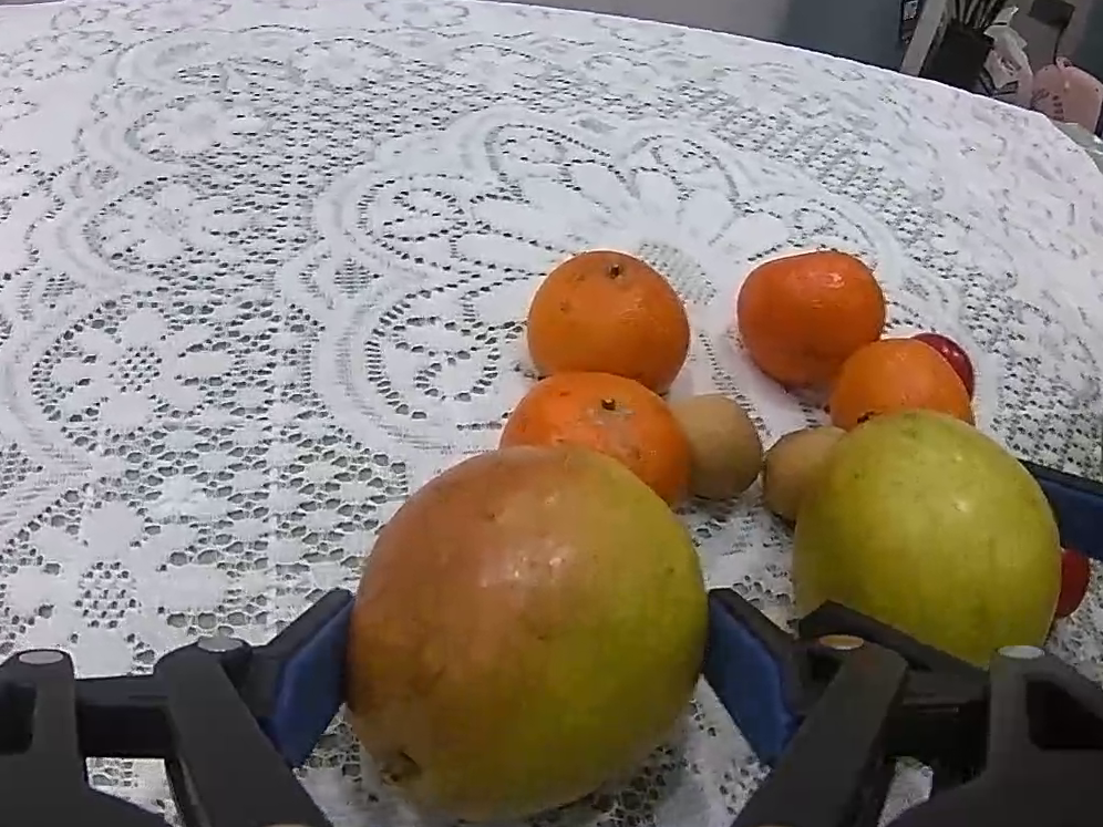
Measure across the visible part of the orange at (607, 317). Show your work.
Real size ≈ 4.4 cm
Opposite edges: (531, 305), (689, 330)
Size in pixels = √((689 − 531)² + (330 − 305)²) = 160 px
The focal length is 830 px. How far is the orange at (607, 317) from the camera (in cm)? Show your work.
Depth = focal length × real size ÷ size in pixels = 830 × 4.4 ÷ 160 = 22.8 cm
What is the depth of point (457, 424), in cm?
22.2
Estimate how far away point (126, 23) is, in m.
0.388
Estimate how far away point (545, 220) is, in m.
0.300
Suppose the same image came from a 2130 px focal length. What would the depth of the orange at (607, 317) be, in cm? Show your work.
Depth = focal length × real size ÷ size in pixels = 2130 × 4.4 ÷ 160 = 58.6 cm
